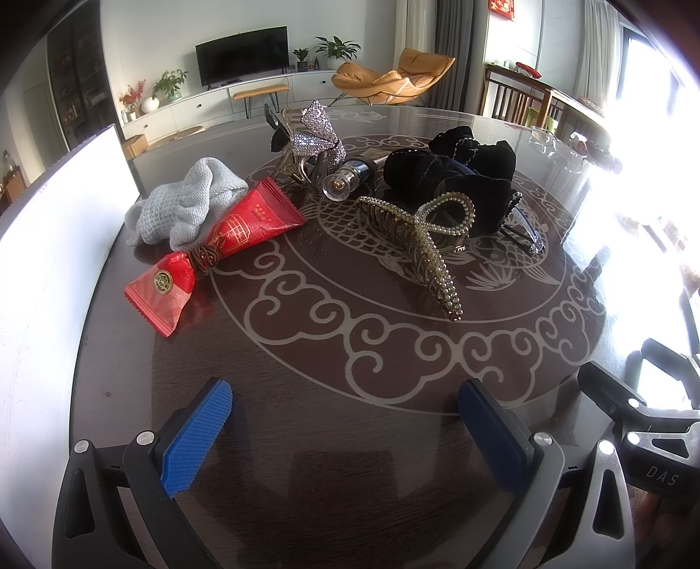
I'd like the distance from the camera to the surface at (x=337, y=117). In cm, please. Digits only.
36.1
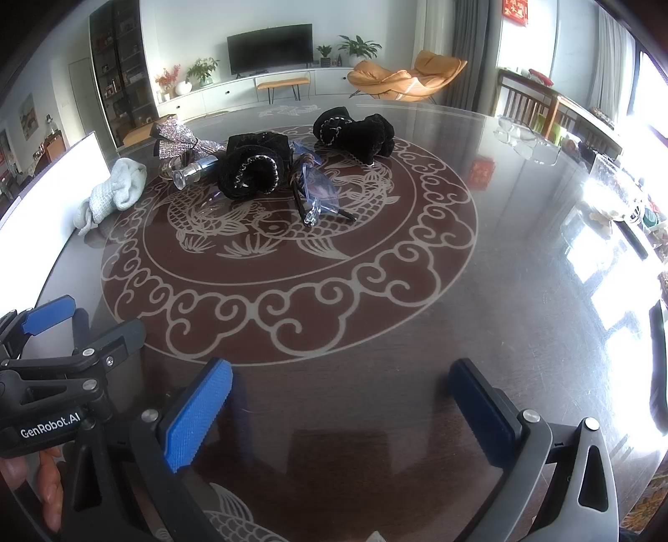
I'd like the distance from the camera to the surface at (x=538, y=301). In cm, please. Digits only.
13.8
